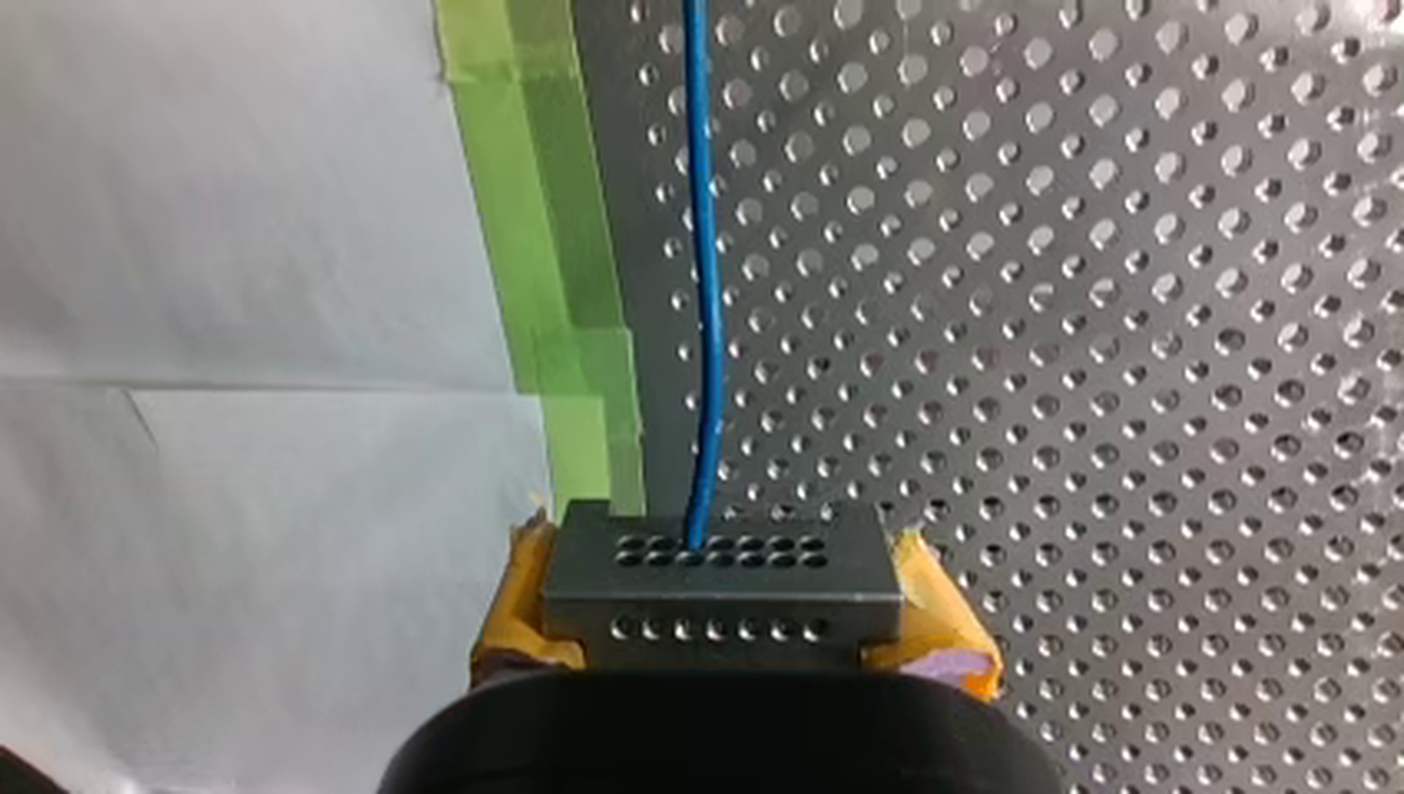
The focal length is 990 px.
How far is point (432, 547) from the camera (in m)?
0.447
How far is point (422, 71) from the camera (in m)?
0.367
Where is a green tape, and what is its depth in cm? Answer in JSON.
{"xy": [504, 38], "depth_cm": 35.6}
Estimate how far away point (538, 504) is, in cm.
42.3
